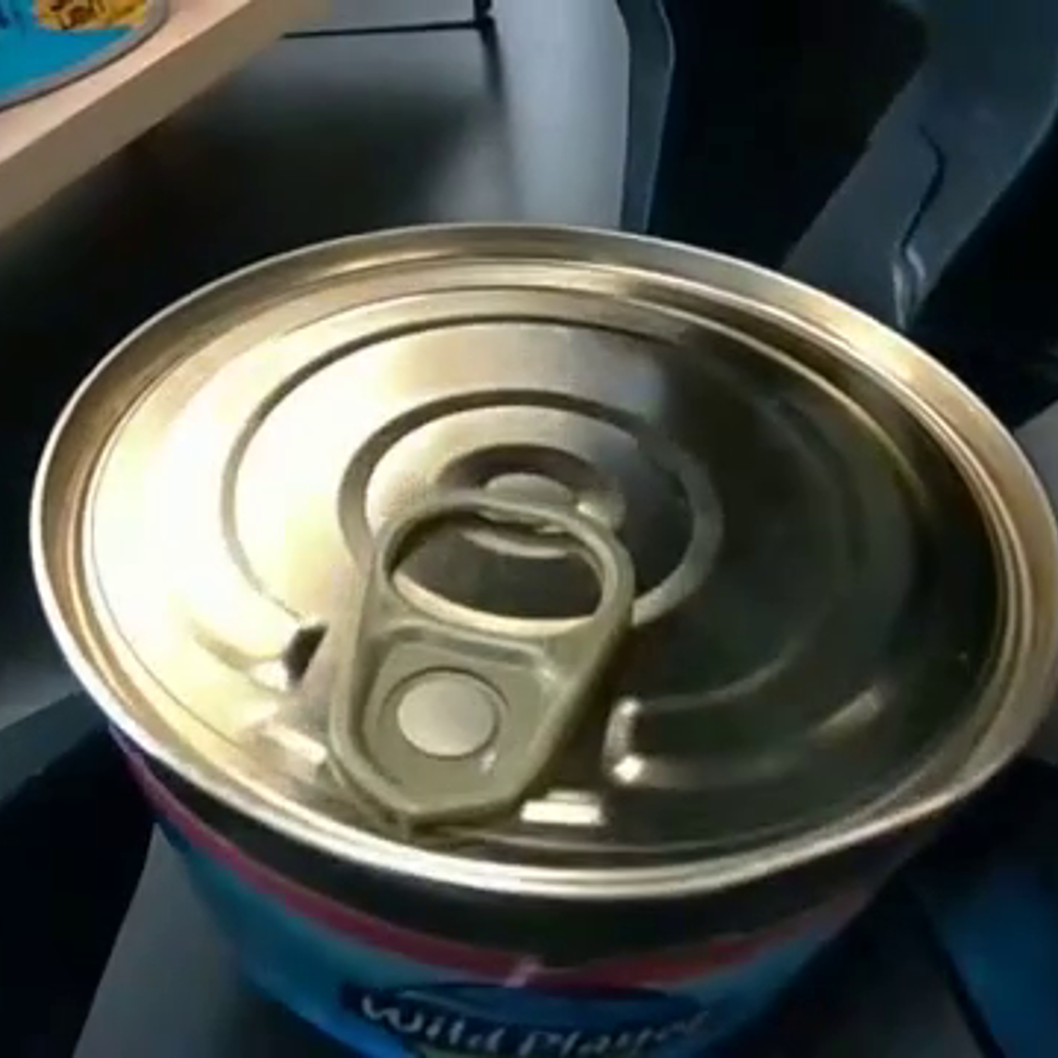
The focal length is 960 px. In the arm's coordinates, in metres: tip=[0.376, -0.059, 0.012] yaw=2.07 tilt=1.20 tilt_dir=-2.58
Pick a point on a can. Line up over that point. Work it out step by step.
Can: at (548, 615)
Spot straight below the gripper: (522, 704)
Error right in the picture ≈ 0.004 m
Error up in the picture ≈ -0.016 m (as if seen from straight overhead; perspective puts the point's pixel above the landing spot)
Picture right, in the arm's axes = (cos(yaw), sin(yaw)) = (cos(2.07), sin(2.07)) = (-0.479, 0.878)
Picture up, in the arm's axes = (-sin(yaw), cos(yaw)) = (-0.878, -0.479)
Move = error right × picture right + error up × picture up = 0.004 × (-0.479, 0.878) + (-0.016) × (-0.878, -0.479) = (0.012, 0.011) m
Goal = tip + move = (0.376, -0.059) + (0.012, 0.011) = (0.388, -0.048) m
Distance to move = √(0.012² + 0.011²) = 0.016 m
Lined up already (within 0.02 m)? 0.016 < 0.02, so yes
